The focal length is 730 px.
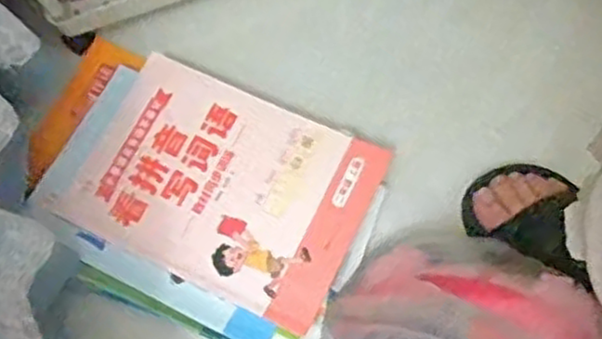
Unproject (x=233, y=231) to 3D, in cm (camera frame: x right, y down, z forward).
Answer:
(-6.1, 5.7, 66.5)

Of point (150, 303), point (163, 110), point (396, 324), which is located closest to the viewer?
point (396, 324)

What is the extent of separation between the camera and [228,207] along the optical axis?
0.674m

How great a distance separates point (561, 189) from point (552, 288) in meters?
0.158

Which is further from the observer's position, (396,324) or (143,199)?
(143,199)

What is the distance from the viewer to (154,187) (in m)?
0.683

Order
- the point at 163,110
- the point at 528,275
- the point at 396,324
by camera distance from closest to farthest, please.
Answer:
the point at 396,324 < the point at 528,275 < the point at 163,110

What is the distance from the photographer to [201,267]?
2.150 ft

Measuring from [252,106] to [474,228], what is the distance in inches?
9.47

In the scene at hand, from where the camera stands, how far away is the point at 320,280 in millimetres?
647

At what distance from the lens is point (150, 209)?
67.6cm

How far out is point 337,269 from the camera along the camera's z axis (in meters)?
0.652

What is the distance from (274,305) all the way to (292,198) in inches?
3.97

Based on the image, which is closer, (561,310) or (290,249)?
(561,310)

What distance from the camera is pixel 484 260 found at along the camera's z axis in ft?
2.009

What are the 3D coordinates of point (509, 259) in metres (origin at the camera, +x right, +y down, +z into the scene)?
(0.176, 0.076, 0.611)

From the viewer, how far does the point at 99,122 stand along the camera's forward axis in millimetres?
714

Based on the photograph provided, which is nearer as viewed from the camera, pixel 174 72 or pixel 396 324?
pixel 396 324

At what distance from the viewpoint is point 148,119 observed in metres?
0.708

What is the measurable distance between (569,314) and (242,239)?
0.949ft

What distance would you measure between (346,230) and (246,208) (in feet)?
0.309

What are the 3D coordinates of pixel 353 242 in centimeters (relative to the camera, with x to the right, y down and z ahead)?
(4.9, 6.9, 68.2)

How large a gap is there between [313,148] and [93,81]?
23.7cm
